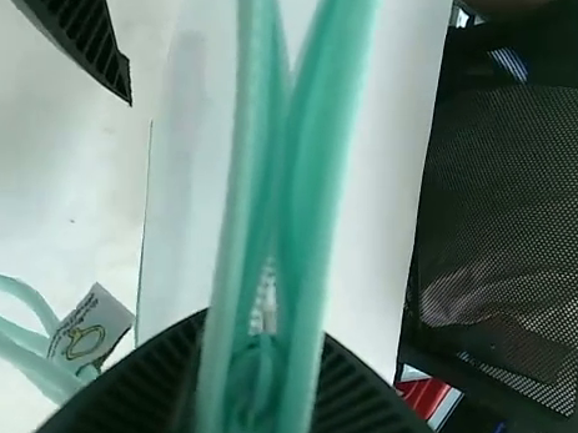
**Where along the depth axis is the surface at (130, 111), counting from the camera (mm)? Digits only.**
322

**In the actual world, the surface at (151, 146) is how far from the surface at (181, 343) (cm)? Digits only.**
23.4

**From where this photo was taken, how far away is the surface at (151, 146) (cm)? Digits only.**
33.4

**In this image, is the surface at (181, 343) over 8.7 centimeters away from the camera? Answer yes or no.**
yes

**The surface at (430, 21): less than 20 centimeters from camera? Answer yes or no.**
no

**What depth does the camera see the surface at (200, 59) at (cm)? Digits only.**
34.7

